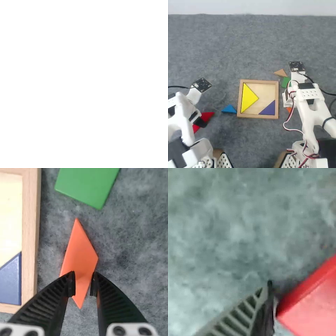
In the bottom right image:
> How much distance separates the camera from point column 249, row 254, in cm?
Around 10.7 cm.
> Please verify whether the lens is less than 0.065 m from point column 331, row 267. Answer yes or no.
No.
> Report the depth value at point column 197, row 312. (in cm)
Around 11.9 cm.
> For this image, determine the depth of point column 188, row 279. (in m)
Around 0.114 m.
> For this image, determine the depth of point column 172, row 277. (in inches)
Around 4.5 in.
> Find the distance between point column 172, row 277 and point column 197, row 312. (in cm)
Around 1.5 cm.
